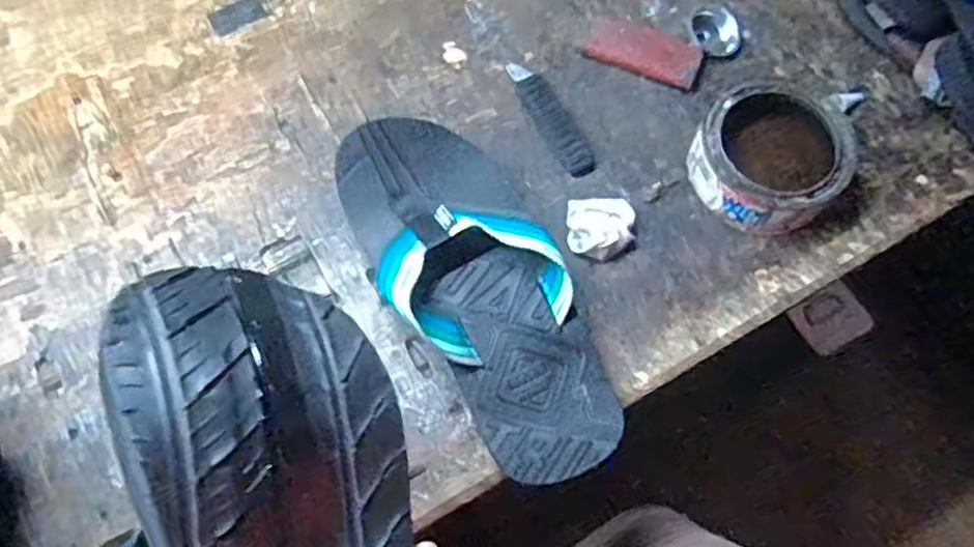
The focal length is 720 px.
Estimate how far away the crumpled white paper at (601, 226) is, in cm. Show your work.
Edge pixels: (565, 222), (635, 222)
Actual span across the view ≈ 4.8 cm
Apparent span = 635 − 565 = 70 px
Distance = focal length × actual span ÷ apparent span = 720 × 4.8 ÷ 70 = 49.4 cm
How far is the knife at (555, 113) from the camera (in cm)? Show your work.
Edge pixels: (511, 62), (589, 173)
Actual span across the view ≈ 10.2 cm
Apparent span = √((589 − 511)² + (173 − 62)²) = 136 px
Distance = focal length × actual span ÷ apparent span = 720 × 10.2 ÷ 136 = 54.0 cm
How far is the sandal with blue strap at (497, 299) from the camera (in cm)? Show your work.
Edge pixels: (367, 122), (601, 463)
Actual span across the view ≈ 26.6 cm
Apparent span = √((601 − 367)² + (463 − 122)²) = 414 px
Distance = focal length × actual span ÷ apparent span = 720 × 26.6 ÷ 414 = 46.3 cm
